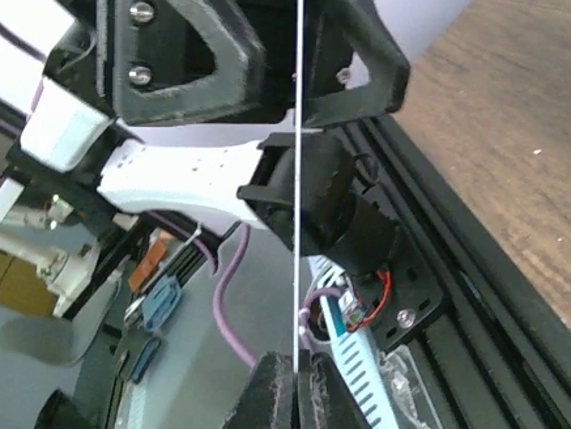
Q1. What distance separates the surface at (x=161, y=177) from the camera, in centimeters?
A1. Approx. 46.8 cm.

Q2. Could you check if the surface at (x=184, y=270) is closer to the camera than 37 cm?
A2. No.

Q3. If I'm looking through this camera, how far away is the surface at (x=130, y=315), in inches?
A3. Approx. 36.7 in.

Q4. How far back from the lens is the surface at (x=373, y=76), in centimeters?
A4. Approx. 15.9 cm.

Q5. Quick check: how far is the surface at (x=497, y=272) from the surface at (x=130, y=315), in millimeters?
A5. Approx. 725 mm.

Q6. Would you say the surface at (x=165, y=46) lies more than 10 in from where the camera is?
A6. No.

